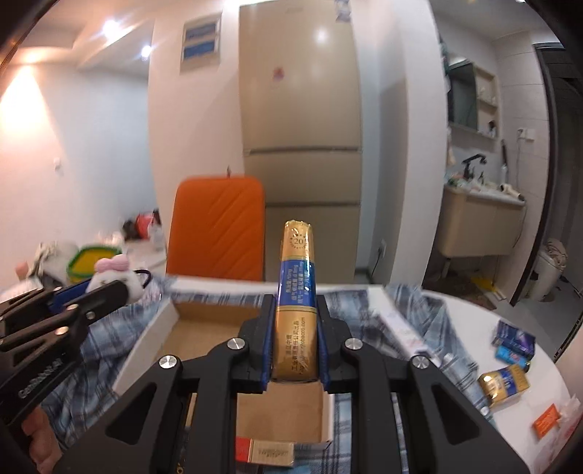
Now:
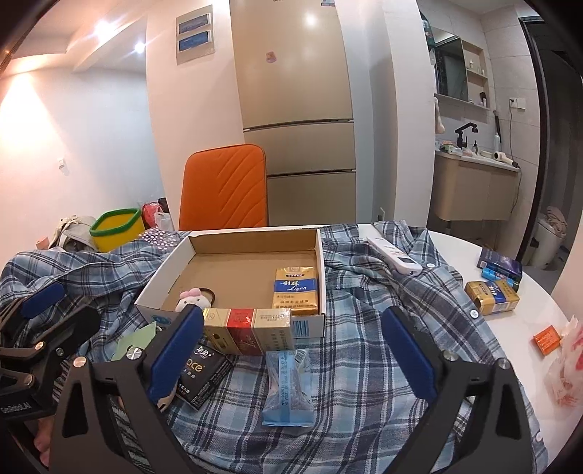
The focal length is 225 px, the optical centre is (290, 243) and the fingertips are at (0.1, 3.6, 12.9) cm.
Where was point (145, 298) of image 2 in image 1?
[124, 382]
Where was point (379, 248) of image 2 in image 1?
[393, 334]
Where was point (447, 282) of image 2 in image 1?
[463, 379]
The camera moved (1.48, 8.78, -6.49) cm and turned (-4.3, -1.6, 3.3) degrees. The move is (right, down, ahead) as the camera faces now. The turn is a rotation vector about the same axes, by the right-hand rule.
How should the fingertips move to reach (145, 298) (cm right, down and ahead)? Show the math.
Match in image 1: (124, 382)
Lens distortion: too large to triangulate
Estimated depth ≈ 25.4 cm
Right of the camera ≈ -19.9 cm
Down from the camera ≈ 7.5 cm
From the fingertips = (right, down, depth) − fingertips = (-19.9, 7.5, 25.4) − (0.1, 3.6, 12.9) = (-20.0, 3.9, 12.5) cm
Is that point where the fingertips would close? no
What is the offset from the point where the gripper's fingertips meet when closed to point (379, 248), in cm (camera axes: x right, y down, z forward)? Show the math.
Match in image 1: (393, 334)
Lens distortion: too large to triangulate
Estimated depth ≈ 33.3 cm
Right of the camera ≈ 13.9 cm
Down from the camera ≈ 0.8 cm
From the fingertips = (right, down, depth) − fingertips = (13.9, 0.8, 33.3) − (0.1, 3.6, 12.9) = (13.8, -2.8, 20.4) cm
Is that point where the fingertips would close? no
